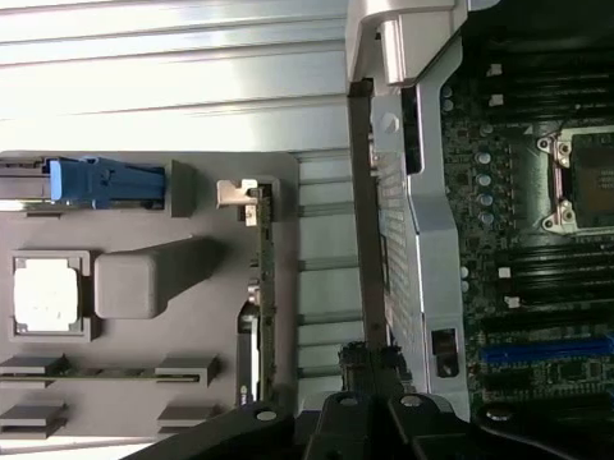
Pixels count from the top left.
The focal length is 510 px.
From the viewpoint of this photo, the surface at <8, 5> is 374 millimeters away.
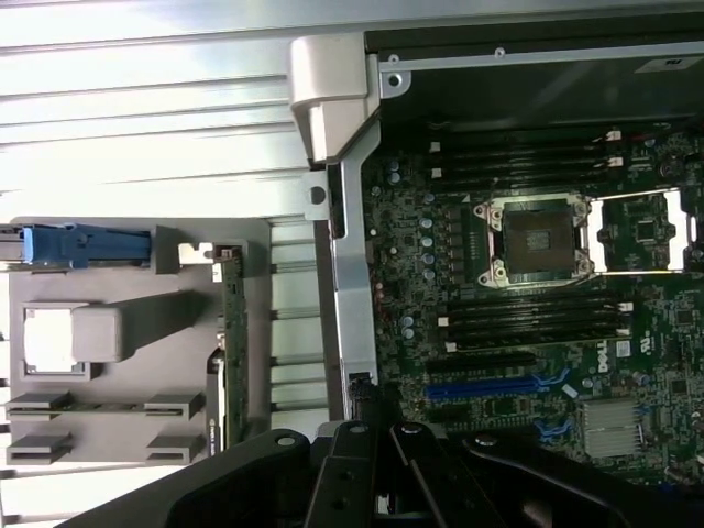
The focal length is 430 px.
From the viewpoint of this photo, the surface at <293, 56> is 203 millimeters away.
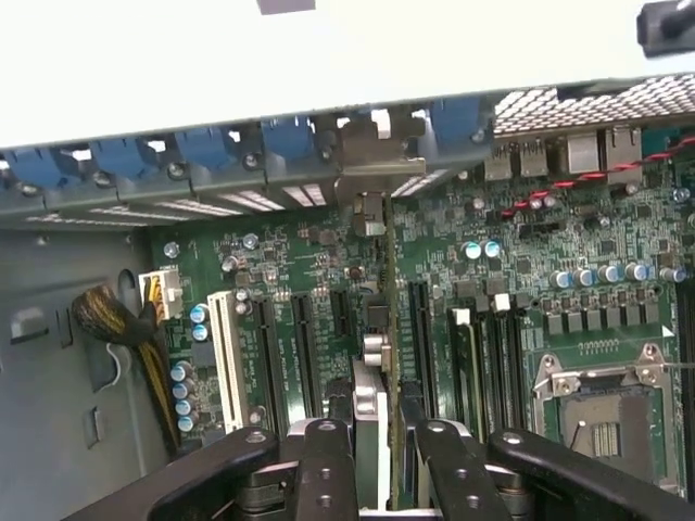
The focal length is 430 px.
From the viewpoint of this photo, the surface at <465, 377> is 218 millimeters away.
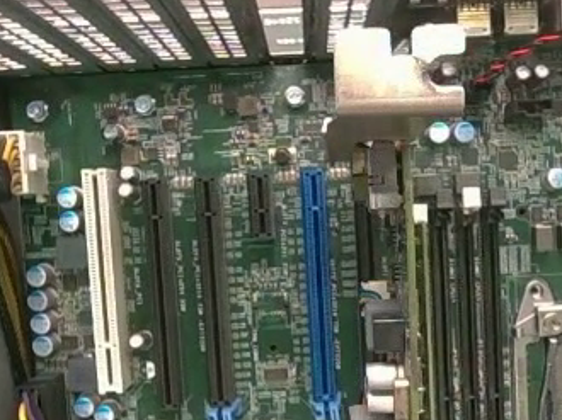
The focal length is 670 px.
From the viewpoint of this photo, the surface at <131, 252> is 268 millimeters away.
